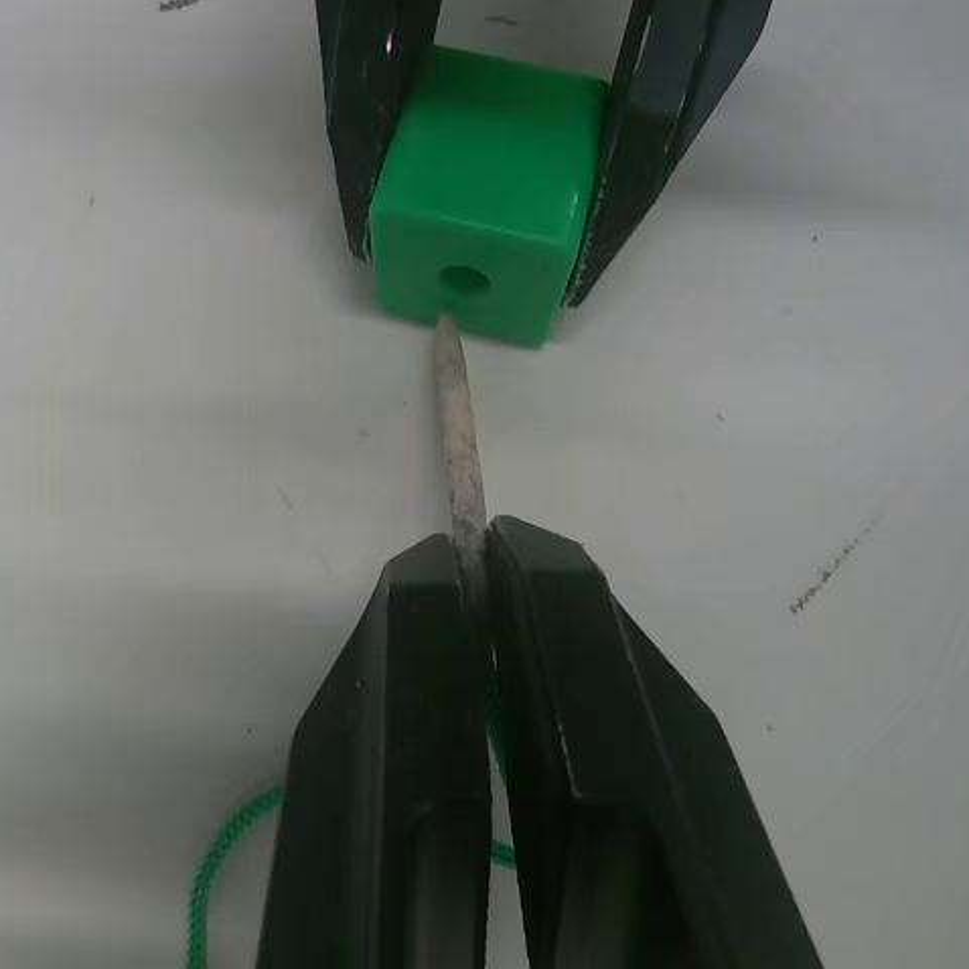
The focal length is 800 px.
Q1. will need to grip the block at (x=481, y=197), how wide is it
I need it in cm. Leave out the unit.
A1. 3

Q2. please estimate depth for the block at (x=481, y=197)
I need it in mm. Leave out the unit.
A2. 102

